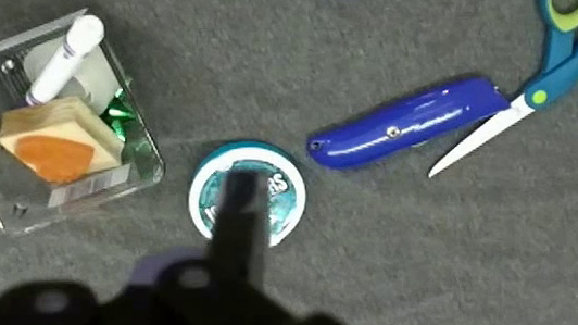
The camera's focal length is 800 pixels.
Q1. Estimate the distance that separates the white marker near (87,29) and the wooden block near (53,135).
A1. 0.080 metres

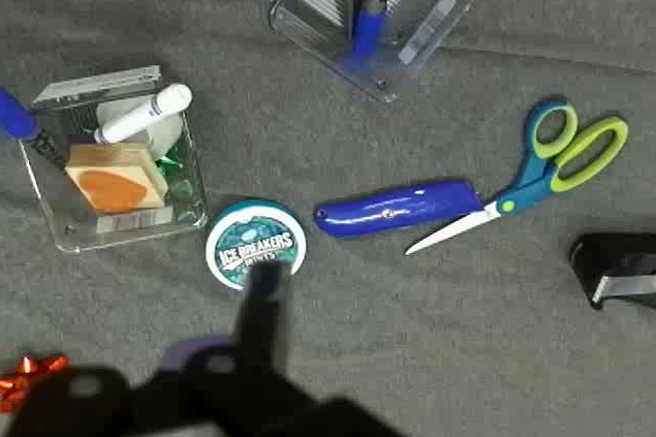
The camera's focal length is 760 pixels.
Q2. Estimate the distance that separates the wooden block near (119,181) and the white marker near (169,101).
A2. 0.082 metres

